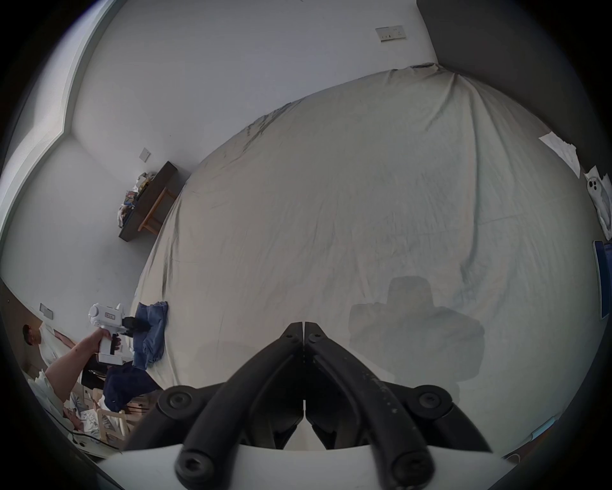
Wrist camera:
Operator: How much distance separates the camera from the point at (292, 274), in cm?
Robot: Around 29.8 cm.
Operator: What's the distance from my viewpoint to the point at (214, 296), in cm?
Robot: 36.3 cm, roughly.
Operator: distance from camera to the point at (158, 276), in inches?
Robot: Around 23.3 in.
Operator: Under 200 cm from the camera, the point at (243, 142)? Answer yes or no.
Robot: Yes.
